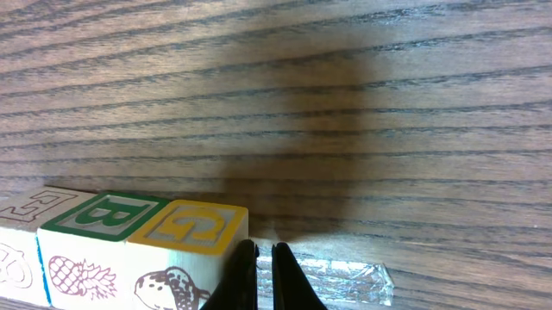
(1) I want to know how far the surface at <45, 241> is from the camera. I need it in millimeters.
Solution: Seen from the camera, the surface at <45, 241> lies at a depth of 86 mm.
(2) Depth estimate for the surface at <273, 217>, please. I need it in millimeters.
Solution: Relative to the camera, the surface at <273, 217> sits at a depth of 103 mm.
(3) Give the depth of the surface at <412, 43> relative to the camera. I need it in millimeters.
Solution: The surface at <412, 43> has a depth from the camera of 79 mm.
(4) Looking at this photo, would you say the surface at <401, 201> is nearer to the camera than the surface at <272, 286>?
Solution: No
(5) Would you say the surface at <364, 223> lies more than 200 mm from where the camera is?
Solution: No
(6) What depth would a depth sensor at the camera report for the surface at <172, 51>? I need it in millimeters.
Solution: In this image, the depth of the surface at <172, 51> is roughly 92 mm.
